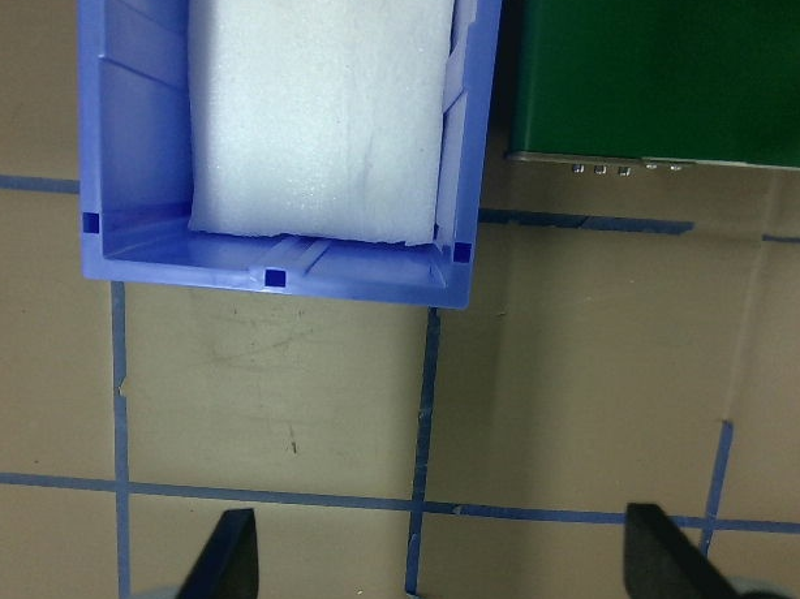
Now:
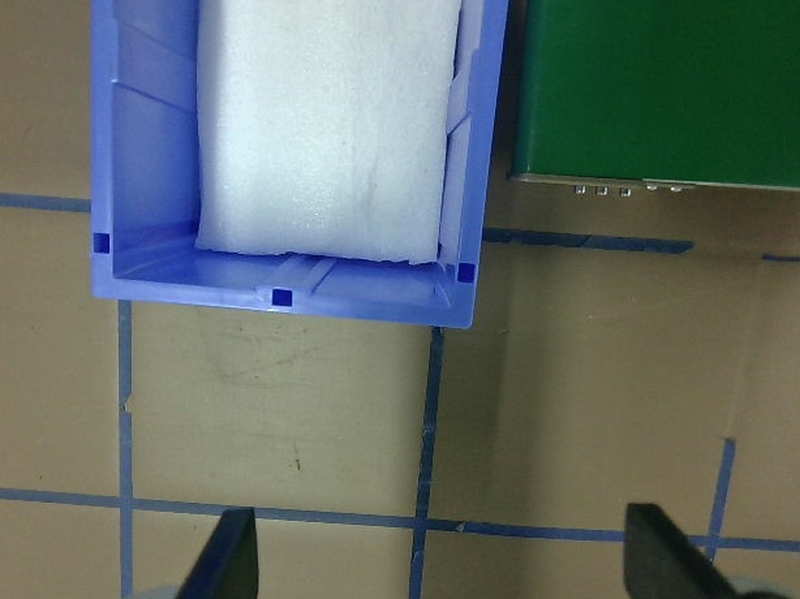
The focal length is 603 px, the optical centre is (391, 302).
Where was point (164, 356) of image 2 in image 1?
[159, 339]
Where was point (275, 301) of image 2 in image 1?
[268, 282]
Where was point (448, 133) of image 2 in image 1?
[445, 111]
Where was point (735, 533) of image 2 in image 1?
[732, 515]
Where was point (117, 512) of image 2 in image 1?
[114, 496]
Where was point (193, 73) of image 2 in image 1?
[184, 50]
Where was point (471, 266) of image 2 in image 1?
[467, 245]
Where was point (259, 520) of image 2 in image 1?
[257, 505]
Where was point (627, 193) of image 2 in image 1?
[626, 172]
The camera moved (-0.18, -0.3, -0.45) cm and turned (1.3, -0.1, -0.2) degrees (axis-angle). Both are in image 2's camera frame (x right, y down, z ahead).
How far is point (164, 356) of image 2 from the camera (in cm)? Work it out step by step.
Same point in image 1: (159, 339)
Lens distortion: small
Corrected for the turn = (159, 339) rotated by (-1.3, 0.1, 0.2) degrees = (160, 352)
Shift in x = 160 - 164 = -4 px, too small to triangulate
Depth: about 46.3 cm
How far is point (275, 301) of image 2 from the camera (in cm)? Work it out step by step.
Same point in image 1: (268, 282)
Lens distortion: small
Corrected for the turn = (268, 282) rotated by (-1.3, 0.1, 0.2) degrees = (269, 295)
Shift in x = 269 - 275 = -6 px, too small to triangulate
Depth: about 31.6 cm
